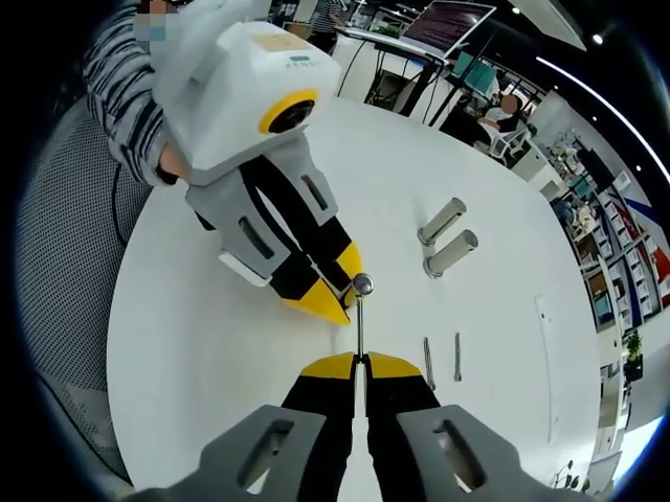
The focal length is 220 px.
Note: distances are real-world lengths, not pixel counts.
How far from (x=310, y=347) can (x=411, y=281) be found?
0.12 metres

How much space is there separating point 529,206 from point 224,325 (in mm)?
738

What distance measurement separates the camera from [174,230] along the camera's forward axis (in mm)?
161

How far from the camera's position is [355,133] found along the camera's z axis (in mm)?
323

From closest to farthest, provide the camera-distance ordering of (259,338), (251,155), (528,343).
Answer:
1. (251,155)
2. (259,338)
3. (528,343)

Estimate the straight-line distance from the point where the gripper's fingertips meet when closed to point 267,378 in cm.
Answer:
7.0

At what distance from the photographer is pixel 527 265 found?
1.054 feet

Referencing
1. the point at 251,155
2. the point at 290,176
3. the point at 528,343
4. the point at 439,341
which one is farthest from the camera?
the point at 528,343

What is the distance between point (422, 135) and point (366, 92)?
151.9 centimetres

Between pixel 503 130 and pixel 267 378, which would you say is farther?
pixel 503 130

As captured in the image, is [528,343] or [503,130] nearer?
[528,343]

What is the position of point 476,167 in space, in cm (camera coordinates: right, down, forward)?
(30.5, -21.1, 43.7)

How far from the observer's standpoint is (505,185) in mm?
465

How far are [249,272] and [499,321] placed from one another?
287 millimetres

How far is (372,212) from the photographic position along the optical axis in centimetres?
24.4

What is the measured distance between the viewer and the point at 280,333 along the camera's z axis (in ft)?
0.51

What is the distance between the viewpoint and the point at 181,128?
0.06m

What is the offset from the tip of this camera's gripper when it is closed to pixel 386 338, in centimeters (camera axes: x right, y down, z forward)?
(2.8, 0.9, 5.4)

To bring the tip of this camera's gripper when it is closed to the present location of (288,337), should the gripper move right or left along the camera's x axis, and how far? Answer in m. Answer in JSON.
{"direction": "left", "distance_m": 0.050}

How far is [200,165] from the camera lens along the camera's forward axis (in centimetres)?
6.9

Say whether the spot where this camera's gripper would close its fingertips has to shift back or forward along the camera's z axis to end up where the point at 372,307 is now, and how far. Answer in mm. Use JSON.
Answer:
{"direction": "forward", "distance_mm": 64}

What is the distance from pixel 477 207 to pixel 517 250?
0.12 meters

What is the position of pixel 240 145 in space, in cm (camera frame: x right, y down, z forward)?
(-4.4, -4.5, 7.4)

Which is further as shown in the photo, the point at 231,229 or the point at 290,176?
the point at 290,176

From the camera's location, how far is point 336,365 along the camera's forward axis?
93mm

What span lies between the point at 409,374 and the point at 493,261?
0.28 meters

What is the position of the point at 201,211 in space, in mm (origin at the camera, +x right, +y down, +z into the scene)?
(-72, -22, 90)
